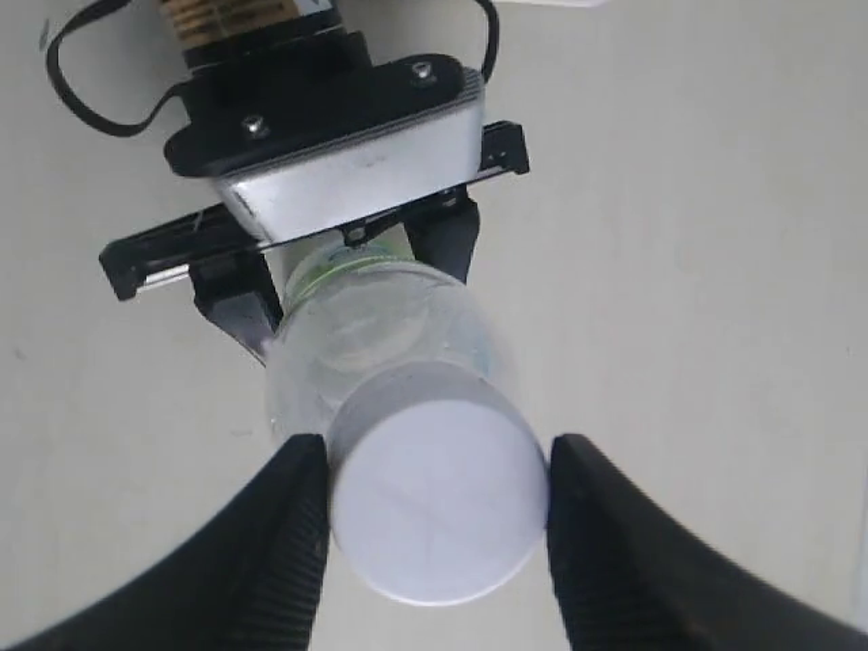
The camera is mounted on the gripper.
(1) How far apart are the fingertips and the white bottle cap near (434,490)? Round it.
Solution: The white bottle cap near (434,490) is 0.02 m away.
